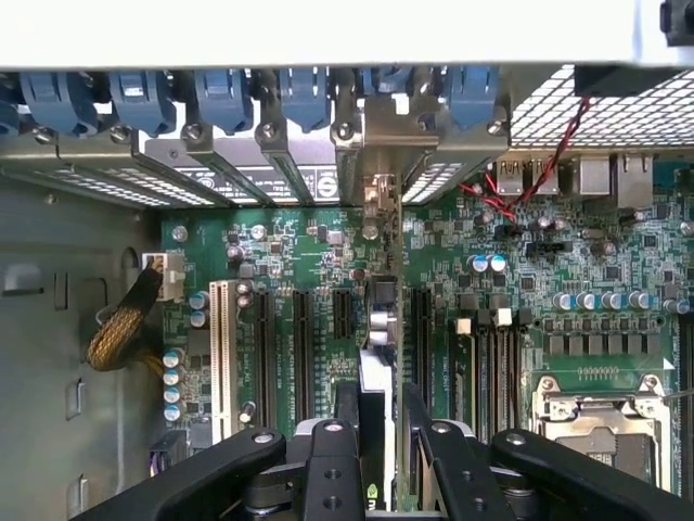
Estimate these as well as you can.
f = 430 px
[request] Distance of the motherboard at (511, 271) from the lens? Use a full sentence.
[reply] Looking through the camera, the motherboard at (511, 271) is about 22.4 cm away.
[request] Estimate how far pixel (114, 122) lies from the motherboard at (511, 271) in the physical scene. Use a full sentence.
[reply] The direct distance between the motherboard at (511, 271) and pixel (114, 122) works out to 18.9 cm.
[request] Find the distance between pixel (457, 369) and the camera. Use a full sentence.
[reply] The estimated depth of pixel (457, 369) from the camera is 22.4 cm.
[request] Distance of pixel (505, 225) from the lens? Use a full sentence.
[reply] The z-distance from the camera to pixel (505, 225) is 21.2 cm.
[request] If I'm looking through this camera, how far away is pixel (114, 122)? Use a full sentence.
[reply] The distance between the lens and pixel (114, 122) is 11.3 cm.
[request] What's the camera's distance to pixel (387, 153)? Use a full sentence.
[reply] In camera coordinates, pixel (387, 153) has a depth of 12.5 cm.
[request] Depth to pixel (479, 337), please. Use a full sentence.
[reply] From the viewpoint of this photo, pixel (479, 337) is 22.0 cm away.
